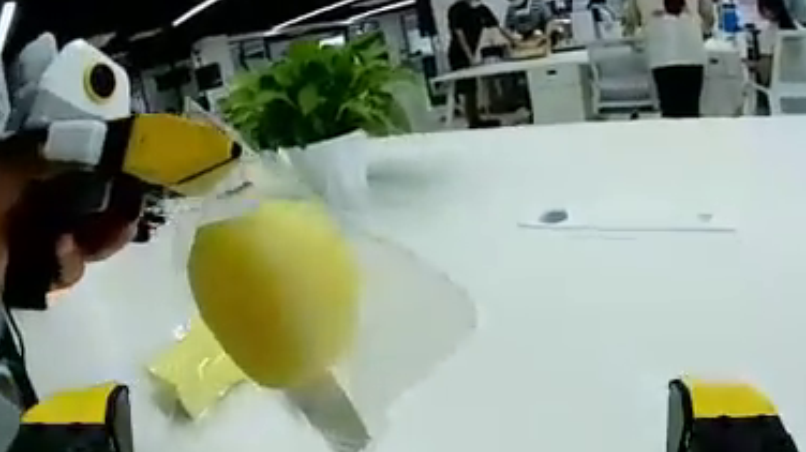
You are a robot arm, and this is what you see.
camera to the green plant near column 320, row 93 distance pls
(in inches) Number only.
30.6
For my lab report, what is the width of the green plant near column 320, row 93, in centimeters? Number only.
18.4
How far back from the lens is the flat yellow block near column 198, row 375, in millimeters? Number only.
347
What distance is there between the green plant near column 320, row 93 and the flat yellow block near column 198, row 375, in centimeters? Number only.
54.7
